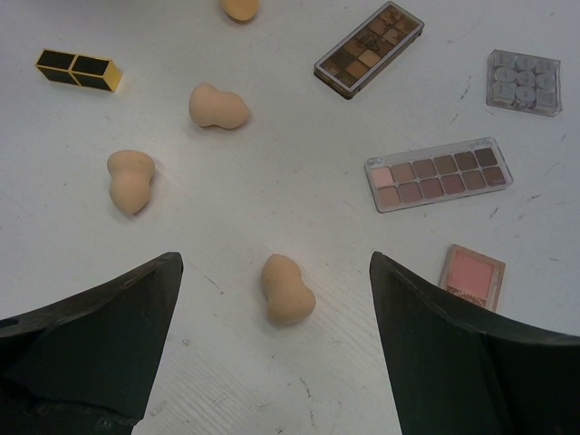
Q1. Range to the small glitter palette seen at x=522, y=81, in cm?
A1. Estimated at 36.5 cm.

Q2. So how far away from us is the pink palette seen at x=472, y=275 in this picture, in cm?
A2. Approximately 30.2 cm.

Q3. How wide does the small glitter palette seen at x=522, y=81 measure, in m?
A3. I'd say 0.072 m.

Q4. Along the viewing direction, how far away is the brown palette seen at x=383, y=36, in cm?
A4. Estimated at 38.4 cm.

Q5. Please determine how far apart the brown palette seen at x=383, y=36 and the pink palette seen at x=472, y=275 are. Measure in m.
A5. Somewhere around 0.267 m.

